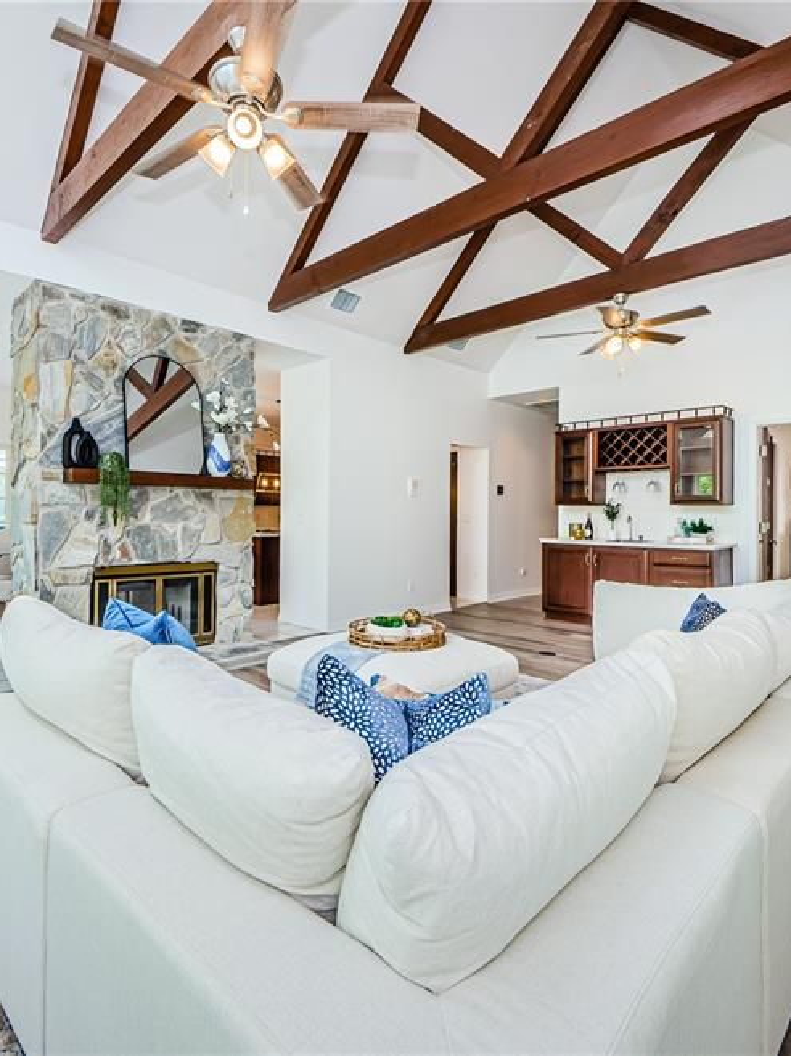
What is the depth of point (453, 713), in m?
1.34
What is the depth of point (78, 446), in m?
4.30
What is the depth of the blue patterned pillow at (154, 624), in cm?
194.5
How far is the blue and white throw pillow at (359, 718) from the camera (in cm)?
121.2
